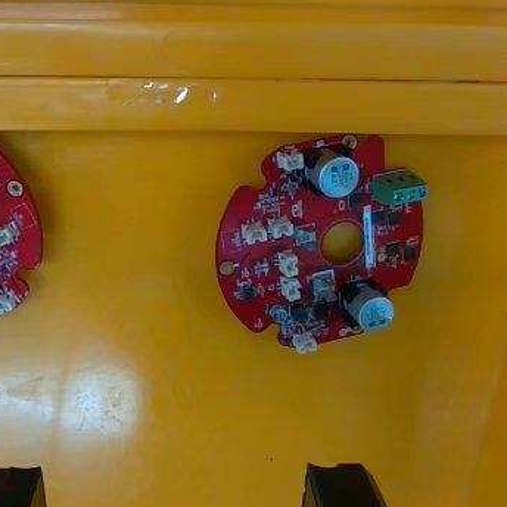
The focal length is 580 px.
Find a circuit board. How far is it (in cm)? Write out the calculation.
Location: (255, 240)
Endpoints: (241, 321), (385, 169)
Apparent size = sqrt((385 - 241)**2 + (321 - 169)**2) = 209 px
Real size ~ 8.6 cm
Depth = focal length * real size / apparent size = 580 * 8.6 / 209 = 23.9 cm
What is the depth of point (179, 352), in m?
0.265
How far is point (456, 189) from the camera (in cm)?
24.3
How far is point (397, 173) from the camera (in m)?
0.233
